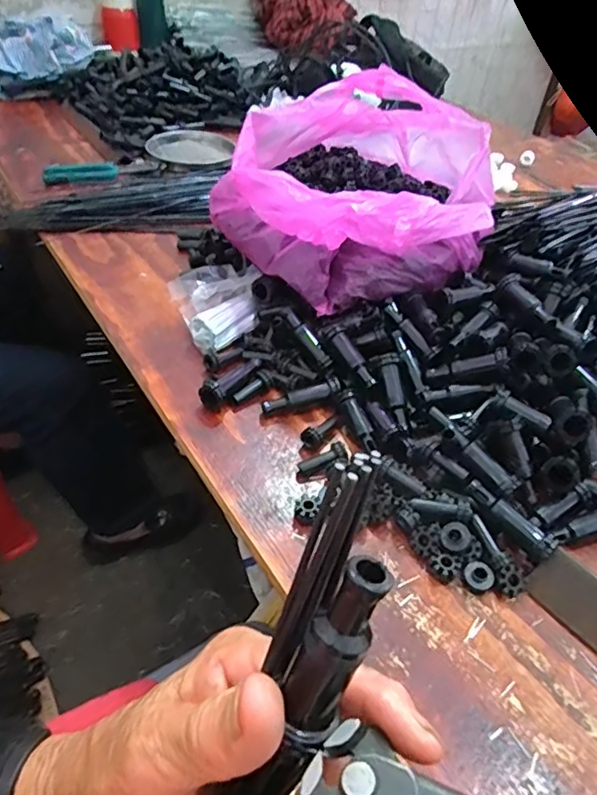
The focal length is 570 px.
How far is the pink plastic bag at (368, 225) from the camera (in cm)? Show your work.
Edges: (210, 192), (495, 192)
True size ≈ 28.4 cm
Size in the image = 495 − 210 = 285 px
Depth = focal length × true size / size in the image = 570 × 28.4 / 285 = 56.8 cm
